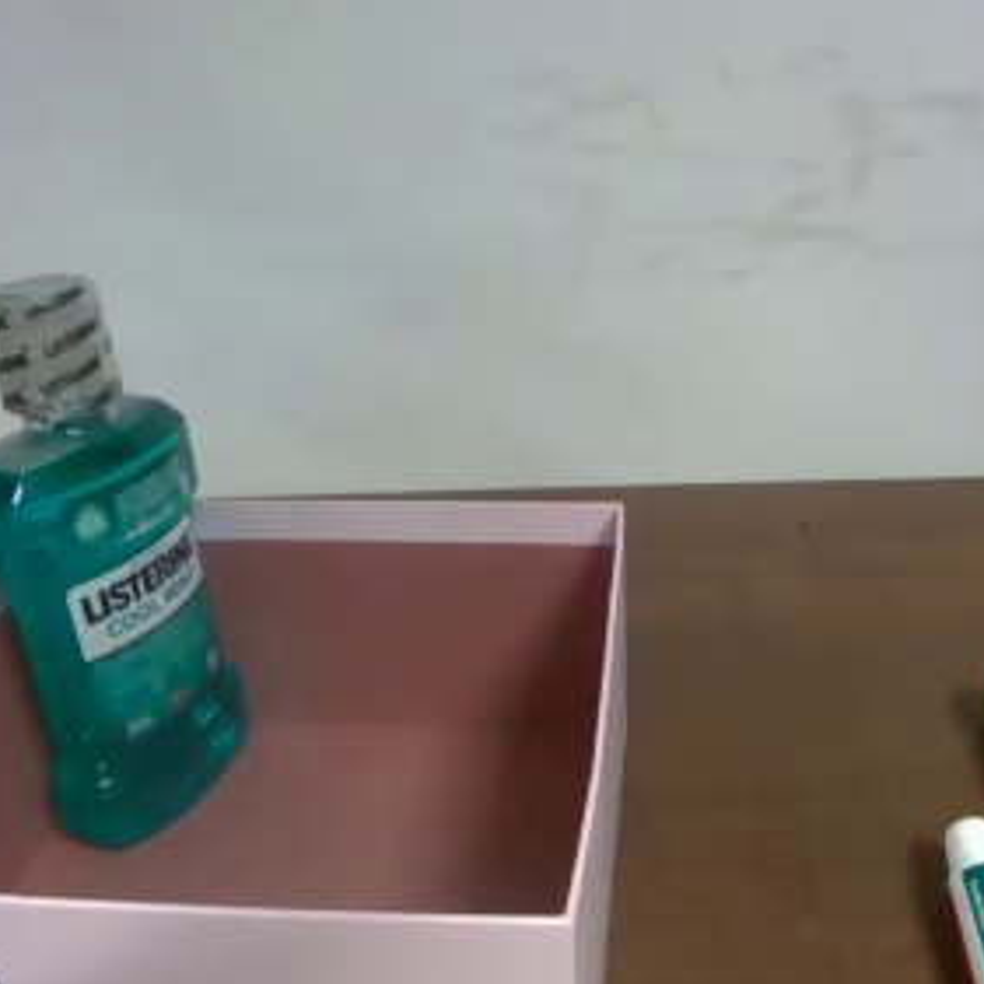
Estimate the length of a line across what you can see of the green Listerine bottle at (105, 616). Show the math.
Actual size: about 17.8 cm
Opposite edges: (34, 278), (152, 836)
Size in pixels = sqrt((152 - 34)^2 + (836 - 278)^2) = 570 px
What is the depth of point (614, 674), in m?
0.314
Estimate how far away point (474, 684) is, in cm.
41.7
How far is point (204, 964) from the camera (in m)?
0.224
